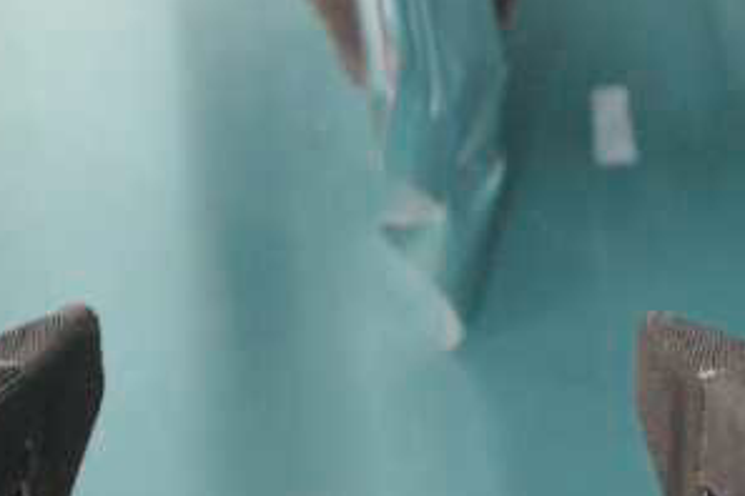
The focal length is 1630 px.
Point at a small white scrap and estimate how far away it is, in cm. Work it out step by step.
Position in the image: (610, 101)
Edges: (605, 86), (618, 167)
Size in pixels = sqrt((618 - 605)^2 + (167 - 86)^2) = 82 px
True size: about 2.0 cm
Distance = focal length * true size / size in pixels = 1630 * 2.0 / 82 = 39.8 cm
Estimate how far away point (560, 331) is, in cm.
37.2
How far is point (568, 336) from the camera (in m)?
0.372
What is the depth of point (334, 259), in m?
0.376
